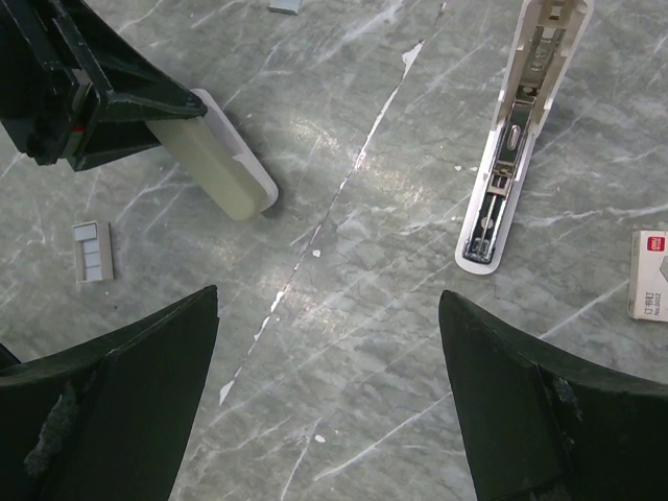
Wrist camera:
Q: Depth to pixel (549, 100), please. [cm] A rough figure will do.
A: approx. 22 cm
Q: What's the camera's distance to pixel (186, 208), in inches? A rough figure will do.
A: approx. 14 in
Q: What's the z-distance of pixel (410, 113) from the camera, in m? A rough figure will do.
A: approx. 0.30 m
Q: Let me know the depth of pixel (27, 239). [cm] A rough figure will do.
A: approx. 41 cm
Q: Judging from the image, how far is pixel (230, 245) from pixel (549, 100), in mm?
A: approx. 250 mm
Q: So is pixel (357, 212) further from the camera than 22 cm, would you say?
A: yep
